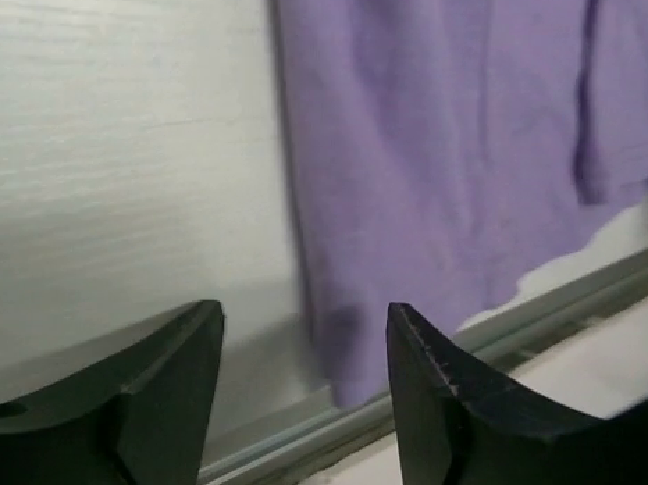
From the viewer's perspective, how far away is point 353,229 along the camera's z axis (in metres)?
0.169

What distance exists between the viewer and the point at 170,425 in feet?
0.341

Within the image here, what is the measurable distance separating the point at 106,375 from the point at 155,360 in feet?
0.034

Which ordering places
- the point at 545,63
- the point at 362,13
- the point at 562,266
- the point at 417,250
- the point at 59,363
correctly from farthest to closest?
the point at 562,266 → the point at 545,63 → the point at 417,250 → the point at 362,13 → the point at 59,363

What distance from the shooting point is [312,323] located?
172 millimetres

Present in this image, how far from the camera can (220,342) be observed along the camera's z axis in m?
0.151

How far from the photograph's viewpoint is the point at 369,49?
0.518ft

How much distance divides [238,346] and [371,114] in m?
0.079

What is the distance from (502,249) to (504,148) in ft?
0.137

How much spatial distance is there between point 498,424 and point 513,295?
7.14 inches

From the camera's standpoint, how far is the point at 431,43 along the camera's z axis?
6.80 inches

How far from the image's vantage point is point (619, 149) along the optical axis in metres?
0.259

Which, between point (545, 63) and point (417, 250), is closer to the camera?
point (417, 250)

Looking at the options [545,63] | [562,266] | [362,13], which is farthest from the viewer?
[562,266]

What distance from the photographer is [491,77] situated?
7.70 inches

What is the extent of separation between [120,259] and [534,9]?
170mm

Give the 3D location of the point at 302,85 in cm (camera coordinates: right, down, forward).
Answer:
(-0.6, -4.2, 14.7)

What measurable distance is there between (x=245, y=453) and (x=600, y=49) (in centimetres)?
21.6

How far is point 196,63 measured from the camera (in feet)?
0.424

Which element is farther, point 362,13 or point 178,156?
point 362,13

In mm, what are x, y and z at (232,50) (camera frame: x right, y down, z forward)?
(-22, -47, 134)

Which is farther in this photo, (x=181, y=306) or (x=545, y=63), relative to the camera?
(x=545, y=63)

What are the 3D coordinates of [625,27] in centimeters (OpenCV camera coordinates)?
(13.4, -9.6, 24.3)
